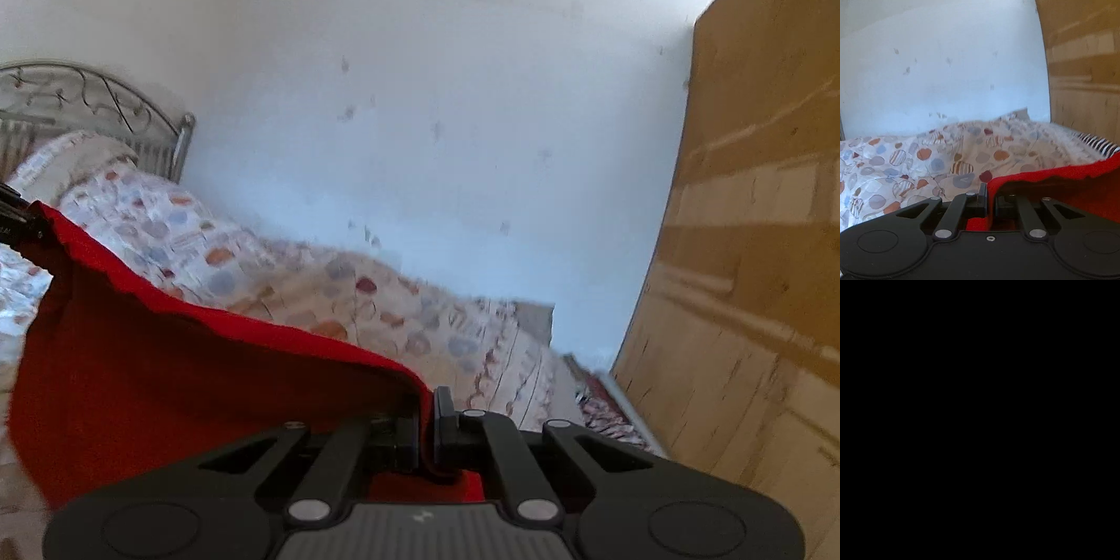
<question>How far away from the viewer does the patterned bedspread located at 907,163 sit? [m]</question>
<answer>0.57 m</answer>
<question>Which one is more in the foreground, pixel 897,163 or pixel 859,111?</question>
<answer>Pixel 897,163</answer>
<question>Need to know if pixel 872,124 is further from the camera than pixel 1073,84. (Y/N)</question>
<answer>Y</answer>
